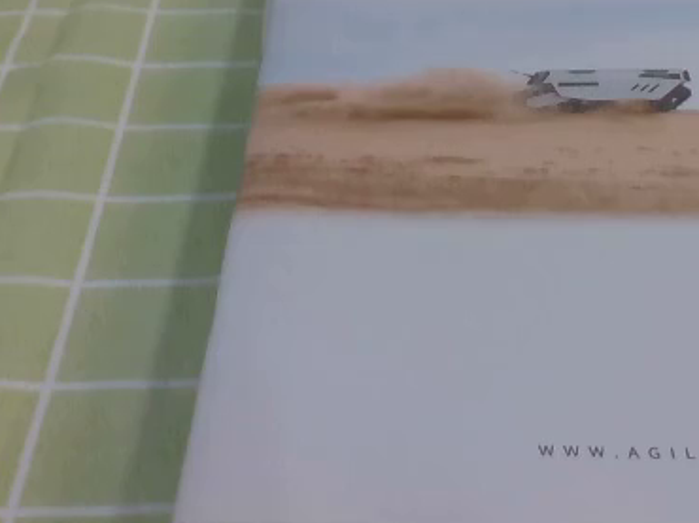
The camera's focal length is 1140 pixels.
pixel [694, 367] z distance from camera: 27.0 centimeters.
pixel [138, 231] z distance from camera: 34.8 centimeters.
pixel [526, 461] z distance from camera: 25.0 centimeters.
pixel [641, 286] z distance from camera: 29.1 centimeters.
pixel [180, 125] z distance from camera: 39.1 centimeters.
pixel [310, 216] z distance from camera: 31.5 centimeters.
